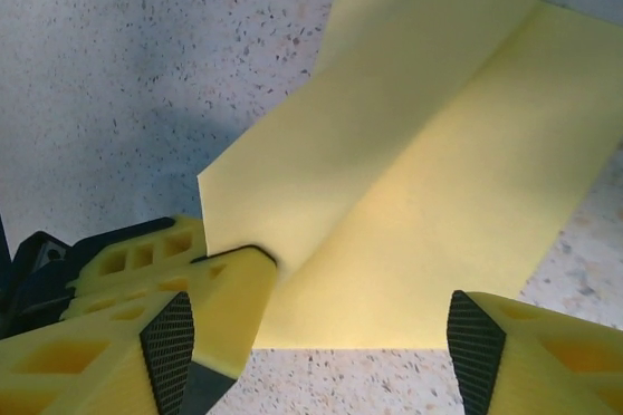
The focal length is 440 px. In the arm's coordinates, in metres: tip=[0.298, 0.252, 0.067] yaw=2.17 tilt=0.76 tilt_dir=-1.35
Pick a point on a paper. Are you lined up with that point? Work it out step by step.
Paper: pixel (470, 192)
Spot straight below the gripper: (445, 233)
Error right in the picture ≈ 0.007 m
Error up in the picture ≈ 0.015 m
Picture right, in the arm's axes = (cos(yaw), sin(yaw)) = (cos(2.17), sin(2.17)) = (-0.564, 0.826)
Picture up, in the arm's axes = (-sin(yaw), cos(yaw)) = (-0.826, -0.564)
Move = error right × picture right + error up × picture up = 0.007 × (-0.564, 0.826) + 0.015 × (-0.826, -0.564) = (-0.016, -0.003) m
Goal = tip + move = (0.298, 0.252) + (-0.016, -0.003) = (0.282, 0.249) m
Distance to move = √((-0.016)² + (-0.003)²) = 0.016 m
Lined up (within 0.02 m)? 0.016 < 0.02, so yes
